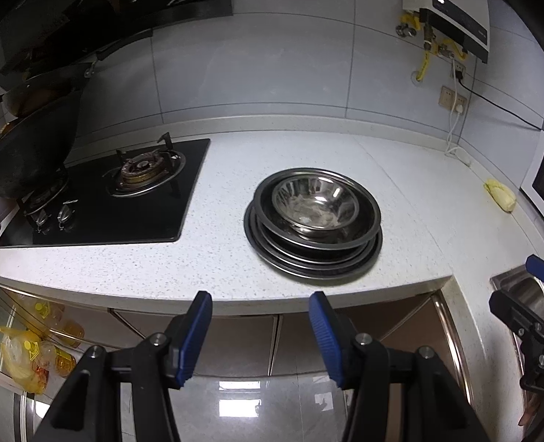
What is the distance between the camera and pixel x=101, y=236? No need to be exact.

31 cm.

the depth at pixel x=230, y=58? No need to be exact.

50 cm.

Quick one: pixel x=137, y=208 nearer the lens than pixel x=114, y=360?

No.

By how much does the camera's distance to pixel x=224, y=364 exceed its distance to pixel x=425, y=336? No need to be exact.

24 cm.

